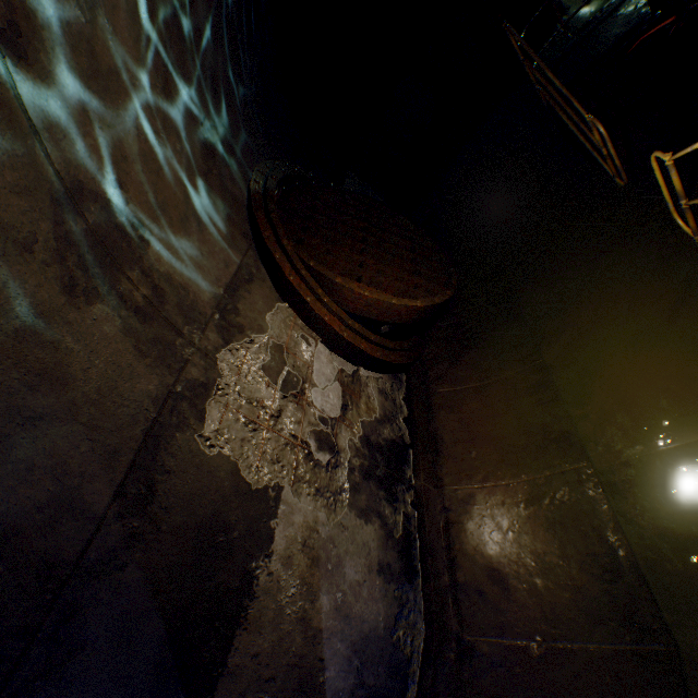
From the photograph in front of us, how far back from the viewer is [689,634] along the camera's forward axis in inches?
88.4

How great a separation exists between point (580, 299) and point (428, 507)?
3.03m

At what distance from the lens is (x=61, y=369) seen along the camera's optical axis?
1551mm

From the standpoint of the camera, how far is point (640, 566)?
100 inches

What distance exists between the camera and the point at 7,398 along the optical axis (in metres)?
1.34

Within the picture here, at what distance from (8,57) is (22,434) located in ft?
4.77

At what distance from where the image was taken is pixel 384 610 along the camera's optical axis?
2.54 m

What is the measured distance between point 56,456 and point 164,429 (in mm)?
519

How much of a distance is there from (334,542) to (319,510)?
243mm

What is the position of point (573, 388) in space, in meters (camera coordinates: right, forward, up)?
(2.35, 3.65, -0.42)

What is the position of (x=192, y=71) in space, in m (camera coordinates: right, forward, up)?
(-1.22, 2.73, 2.17)

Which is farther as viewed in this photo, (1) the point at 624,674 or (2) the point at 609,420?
(2) the point at 609,420

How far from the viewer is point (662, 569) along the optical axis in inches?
97.9

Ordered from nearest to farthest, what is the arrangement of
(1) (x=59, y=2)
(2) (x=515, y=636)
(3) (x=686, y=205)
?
1. (1) (x=59, y=2)
2. (2) (x=515, y=636)
3. (3) (x=686, y=205)

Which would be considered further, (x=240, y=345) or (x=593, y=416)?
(x=593, y=416)

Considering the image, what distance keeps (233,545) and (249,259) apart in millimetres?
2337

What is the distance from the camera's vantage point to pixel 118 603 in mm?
1534

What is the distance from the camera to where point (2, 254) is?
1.37 m

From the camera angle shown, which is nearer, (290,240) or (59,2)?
(59,2)

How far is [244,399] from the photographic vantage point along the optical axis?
251cm

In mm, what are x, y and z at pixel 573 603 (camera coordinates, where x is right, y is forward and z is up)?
(1673, 2605, -1901)

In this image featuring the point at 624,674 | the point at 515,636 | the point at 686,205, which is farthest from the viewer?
the point at 686,205

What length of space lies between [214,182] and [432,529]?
3682 millimetres
